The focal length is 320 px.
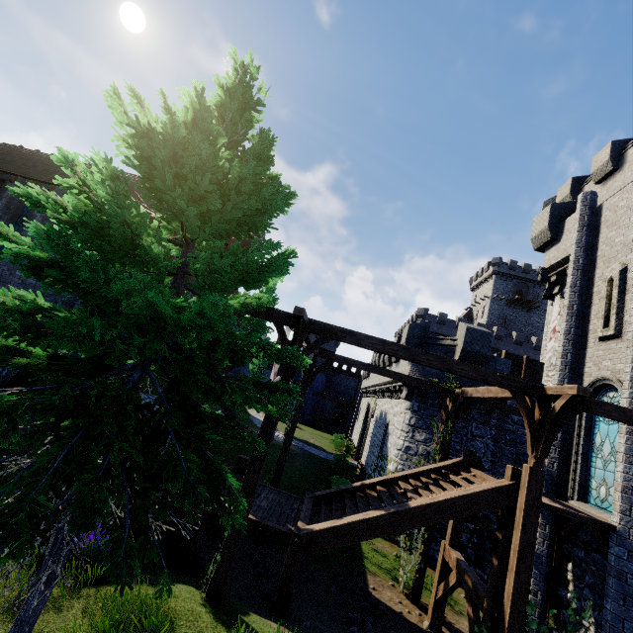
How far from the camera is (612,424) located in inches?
384

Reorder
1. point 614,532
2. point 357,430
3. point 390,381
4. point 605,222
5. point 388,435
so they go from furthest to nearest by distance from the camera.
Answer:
point 357,430
point 390,381
point 388,435
point 605,222
point 614,532

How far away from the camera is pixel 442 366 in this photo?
7.79 metres

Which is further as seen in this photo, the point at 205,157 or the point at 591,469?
the point at 591,469

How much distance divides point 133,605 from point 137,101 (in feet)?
27.2

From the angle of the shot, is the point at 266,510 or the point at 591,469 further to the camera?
the point at 591,469

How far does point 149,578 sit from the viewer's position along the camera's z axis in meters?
6.76

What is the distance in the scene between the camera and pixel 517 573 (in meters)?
6.66

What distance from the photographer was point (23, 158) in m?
23.2

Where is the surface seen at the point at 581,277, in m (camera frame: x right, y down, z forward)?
(10.27, -1.52, 12.28)

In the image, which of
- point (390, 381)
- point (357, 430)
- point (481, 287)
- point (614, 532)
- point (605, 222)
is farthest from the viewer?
point (481, 287)

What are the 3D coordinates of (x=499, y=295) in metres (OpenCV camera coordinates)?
(33.59, -3.89, 57.94)

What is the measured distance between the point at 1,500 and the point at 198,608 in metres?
5.58

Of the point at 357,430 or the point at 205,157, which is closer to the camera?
the point at 205,157

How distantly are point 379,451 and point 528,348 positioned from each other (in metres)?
39.9

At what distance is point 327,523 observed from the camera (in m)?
8.34

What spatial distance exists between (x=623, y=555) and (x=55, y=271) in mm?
12868

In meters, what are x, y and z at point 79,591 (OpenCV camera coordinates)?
(-4.65, 5.41, 6.21)

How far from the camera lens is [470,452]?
11156 millimetres

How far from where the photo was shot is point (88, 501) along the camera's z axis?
2.75m

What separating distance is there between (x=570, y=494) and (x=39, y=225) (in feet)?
47.8

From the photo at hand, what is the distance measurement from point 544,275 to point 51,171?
103 feet

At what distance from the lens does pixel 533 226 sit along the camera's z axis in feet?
52.0
